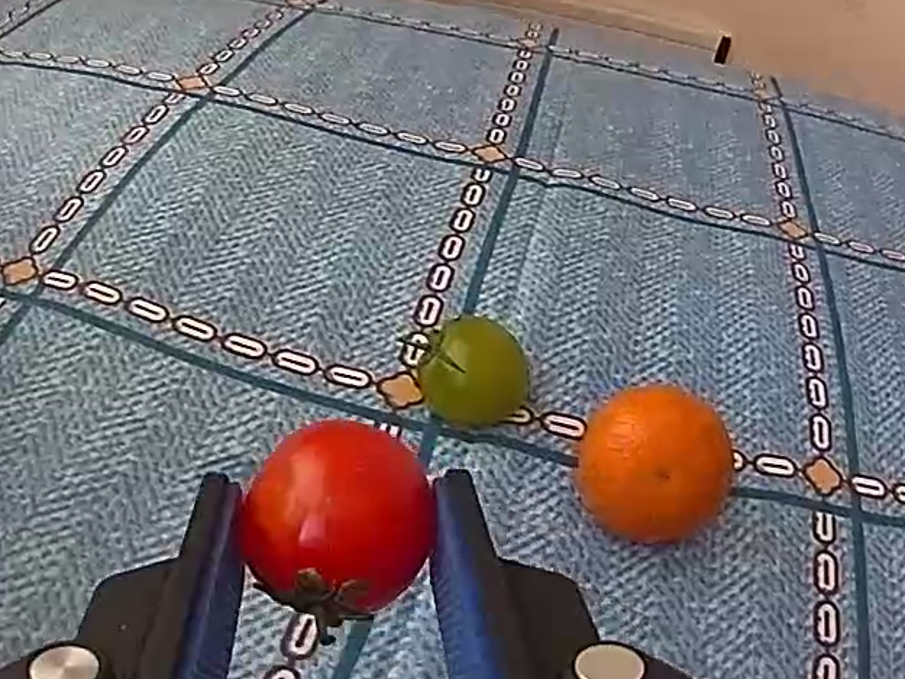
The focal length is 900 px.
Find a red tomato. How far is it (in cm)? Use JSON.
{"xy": [341, 503], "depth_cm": 11.0}
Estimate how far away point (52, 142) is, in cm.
32.9
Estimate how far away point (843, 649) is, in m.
0.18
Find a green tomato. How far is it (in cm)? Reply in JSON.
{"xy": [477, 371], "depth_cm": 23.0}
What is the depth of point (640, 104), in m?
0.40
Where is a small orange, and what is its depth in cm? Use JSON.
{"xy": [653, 456], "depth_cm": 19.8}
